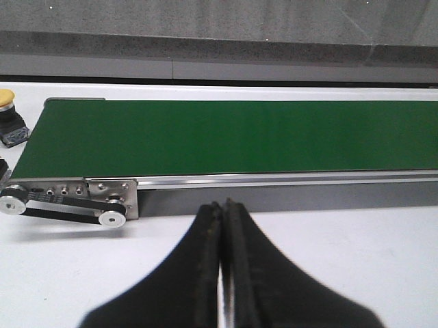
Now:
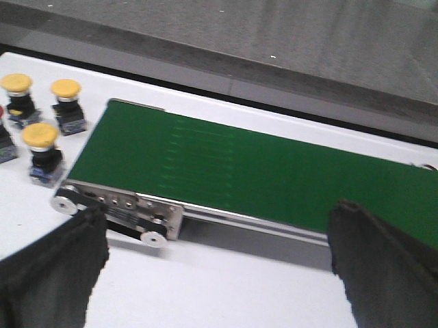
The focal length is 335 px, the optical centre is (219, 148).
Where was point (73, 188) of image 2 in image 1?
[18, 186]
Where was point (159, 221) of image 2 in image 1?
[115, 201]
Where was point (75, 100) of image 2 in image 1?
[12, 108]
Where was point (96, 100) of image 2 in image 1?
[37, 109]
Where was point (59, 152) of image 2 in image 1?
[4, 161]
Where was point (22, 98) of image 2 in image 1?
out of view
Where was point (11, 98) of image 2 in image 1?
out of view
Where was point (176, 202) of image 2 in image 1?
[129, 178]
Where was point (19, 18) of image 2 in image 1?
out of view
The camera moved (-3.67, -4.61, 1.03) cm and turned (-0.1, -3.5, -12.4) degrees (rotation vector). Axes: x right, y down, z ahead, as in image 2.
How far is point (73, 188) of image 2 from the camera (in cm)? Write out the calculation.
In image 1: (18, 186)
Lens distortion: small
Corrected for the turn = (18, 186) rotated by (0.1, 3.5, 12.4) degrees = (42, 144)
Disparity in y = 144 - 188 = -44 px
Pixels from centre = 144 - 148 = -4 px
Depth = (focal length · move down - pixels from centre · move ahead) / disparity = (335 · (-4.61) - (-4) · 1.03) / (-44) = (-1544.35 - (-4.12)) / (-44) = -1540.23 / (-44) = 35.0 cm
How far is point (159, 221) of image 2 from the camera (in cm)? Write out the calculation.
In image 1: (115, 201)
Lens distortion: small
Corrected for the turn = (115, 201) rotated by (0.1, 3.5, 12.4) degrees = (128, 179)
Disparity in y = 179 - 221 = -42 px
Pixels from centre = 179 - 148 = 31 px
Depth = (focal length · move down - pixels from centre · move ahead) / disparity = (335 · (-4.61) - 31 · 1.03) / (-42) = (-1544.35 - 31.93) / (-42) = -1576.28 / (-42) = 37.5 cm
